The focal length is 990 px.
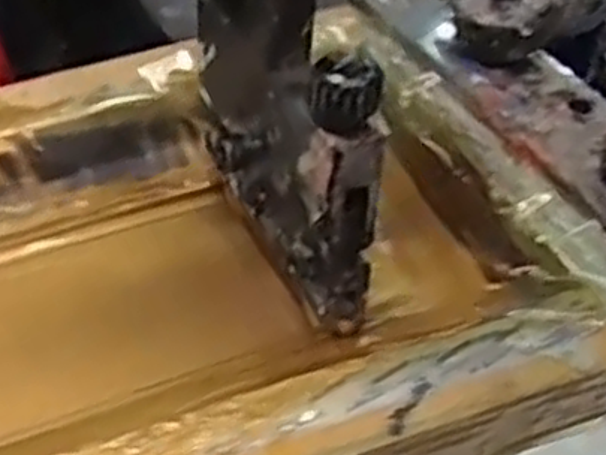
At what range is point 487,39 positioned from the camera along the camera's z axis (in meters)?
0.299

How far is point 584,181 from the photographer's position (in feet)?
0.884

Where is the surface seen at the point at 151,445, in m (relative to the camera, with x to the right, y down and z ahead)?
(-0.032, 0.046, 0.205)

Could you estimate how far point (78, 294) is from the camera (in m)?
0.265

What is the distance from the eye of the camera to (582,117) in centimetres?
28.9

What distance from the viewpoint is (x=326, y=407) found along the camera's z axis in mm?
216

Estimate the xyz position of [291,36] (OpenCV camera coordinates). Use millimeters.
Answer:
(-4, -43, 233)

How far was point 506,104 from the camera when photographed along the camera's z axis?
294 millimetres

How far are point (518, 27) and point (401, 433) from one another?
0.133 metres

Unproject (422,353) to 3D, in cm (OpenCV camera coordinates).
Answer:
(2.6, 2.9, 22.9)

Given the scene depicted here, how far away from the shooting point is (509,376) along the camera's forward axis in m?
0.226

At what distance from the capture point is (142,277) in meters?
0.269

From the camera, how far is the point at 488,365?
22.8cm

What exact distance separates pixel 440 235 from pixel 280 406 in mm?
92

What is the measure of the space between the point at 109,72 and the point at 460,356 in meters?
0.144

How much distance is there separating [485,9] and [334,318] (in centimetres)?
10.5
